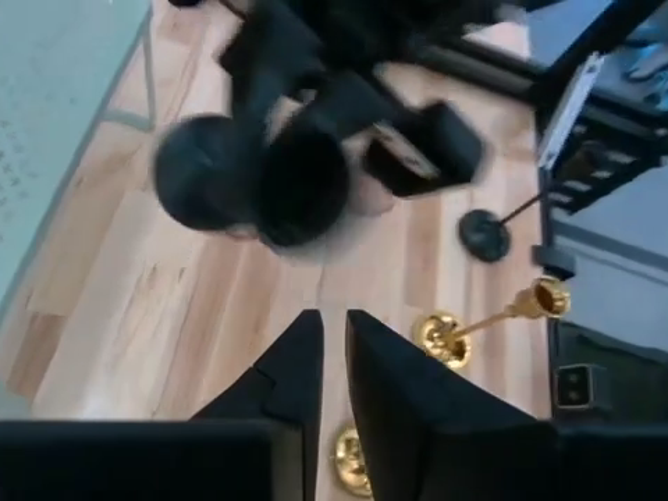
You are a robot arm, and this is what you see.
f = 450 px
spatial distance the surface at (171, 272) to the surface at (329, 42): 30.7 centimetres
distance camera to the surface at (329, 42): 20.8 centimetres
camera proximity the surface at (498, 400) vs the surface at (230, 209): the surface at (498, 400)
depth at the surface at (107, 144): 47.6 centimetres
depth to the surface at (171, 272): 44.2 centimetres
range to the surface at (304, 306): 47.2 centimetres
